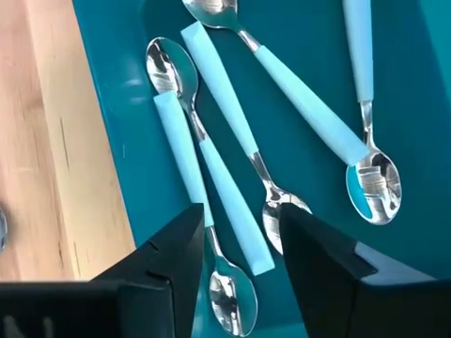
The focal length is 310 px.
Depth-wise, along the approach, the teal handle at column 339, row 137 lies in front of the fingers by 0.074 meters.
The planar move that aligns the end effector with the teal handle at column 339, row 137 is 0.057 meters right and 0.011 meters up.
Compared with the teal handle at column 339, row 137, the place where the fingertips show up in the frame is lower.
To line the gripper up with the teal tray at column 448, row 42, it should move 0.116 meters right and 0.063 meters up.
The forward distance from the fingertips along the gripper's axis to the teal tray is 0.088 meters.
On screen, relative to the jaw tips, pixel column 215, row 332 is lower.
